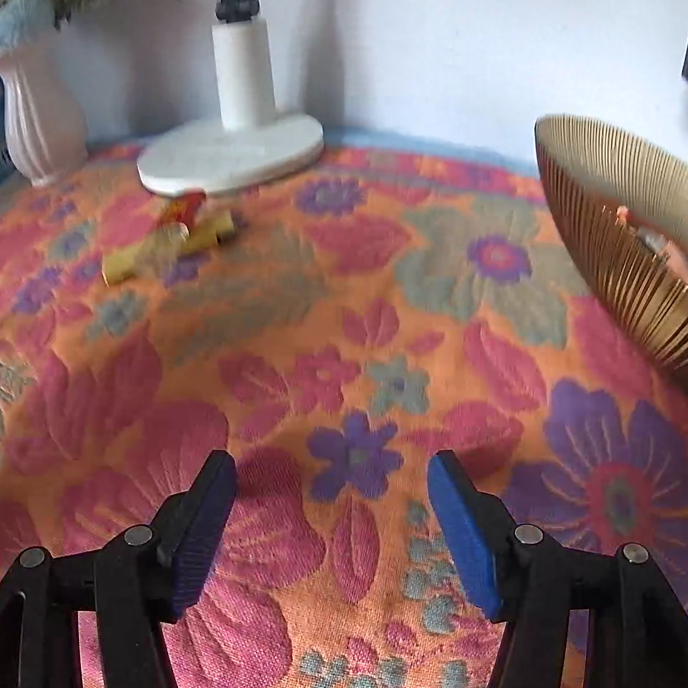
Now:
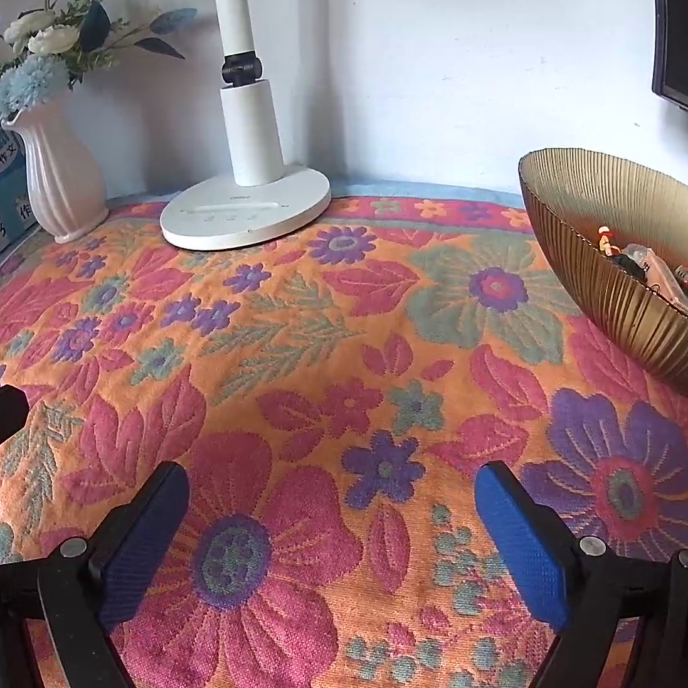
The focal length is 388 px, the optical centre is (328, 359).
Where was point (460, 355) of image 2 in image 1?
[452, 329]
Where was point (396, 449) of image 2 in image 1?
[371, 434]
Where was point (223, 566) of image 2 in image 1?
hidden
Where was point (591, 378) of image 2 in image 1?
[595, 369]
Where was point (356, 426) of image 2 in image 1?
[328, 403]
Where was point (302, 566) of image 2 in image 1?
[255, 565]
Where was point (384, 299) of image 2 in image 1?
[372, 259]
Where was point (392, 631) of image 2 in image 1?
[352, 646]
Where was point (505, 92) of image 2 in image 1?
[522, 56]
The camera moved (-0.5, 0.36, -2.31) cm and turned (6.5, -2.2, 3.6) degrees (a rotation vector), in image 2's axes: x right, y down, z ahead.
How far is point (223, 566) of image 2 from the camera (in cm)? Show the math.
Same point in image 1: hidden, so can't triangulate
Depth by eye ≈ 12.3 cm
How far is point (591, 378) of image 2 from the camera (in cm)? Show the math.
Same point in image 1: (595, 369)
Lens distortion: too large to triangulate
Depth by eye ≈ 16.6 cm
